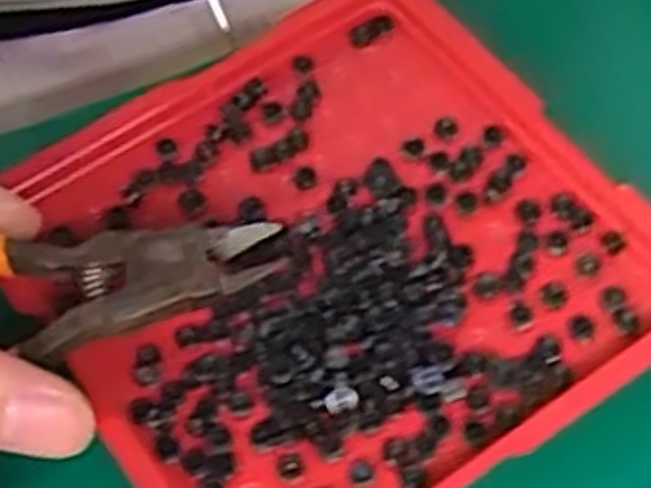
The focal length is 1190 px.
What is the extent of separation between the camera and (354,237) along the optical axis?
0.22 meters

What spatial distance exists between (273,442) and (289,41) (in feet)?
0.29

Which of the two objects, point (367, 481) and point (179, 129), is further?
point (179, 129)

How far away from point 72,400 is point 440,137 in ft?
0.30

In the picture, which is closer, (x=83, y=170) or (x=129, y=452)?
(x=129, y=452)

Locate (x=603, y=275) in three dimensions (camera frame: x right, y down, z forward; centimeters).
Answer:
(5.0, 0.6, 21.1)

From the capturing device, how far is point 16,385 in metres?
0.17

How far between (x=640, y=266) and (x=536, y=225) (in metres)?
0.02

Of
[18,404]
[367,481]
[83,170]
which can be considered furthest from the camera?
[83,170]

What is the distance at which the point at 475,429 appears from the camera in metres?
0.20

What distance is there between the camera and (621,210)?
21.3 cm

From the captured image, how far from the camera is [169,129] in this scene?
0.767ft

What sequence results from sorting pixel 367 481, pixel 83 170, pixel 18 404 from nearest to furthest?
pixel 18 404 → pixel 367 481 → pixel 83 170

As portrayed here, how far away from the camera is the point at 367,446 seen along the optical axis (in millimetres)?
196

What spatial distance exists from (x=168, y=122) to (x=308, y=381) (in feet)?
0.21

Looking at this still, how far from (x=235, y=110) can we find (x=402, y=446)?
78 millimetres

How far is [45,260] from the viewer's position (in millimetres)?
190

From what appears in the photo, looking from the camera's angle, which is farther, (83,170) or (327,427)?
(83,170)

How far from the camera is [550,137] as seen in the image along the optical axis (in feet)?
0.73

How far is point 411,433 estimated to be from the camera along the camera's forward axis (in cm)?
19.7

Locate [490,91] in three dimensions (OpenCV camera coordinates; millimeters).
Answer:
(32, -29, 232)

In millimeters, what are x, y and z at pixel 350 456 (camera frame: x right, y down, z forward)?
(4, 35, 196)

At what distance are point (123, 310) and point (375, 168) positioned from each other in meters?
0.06
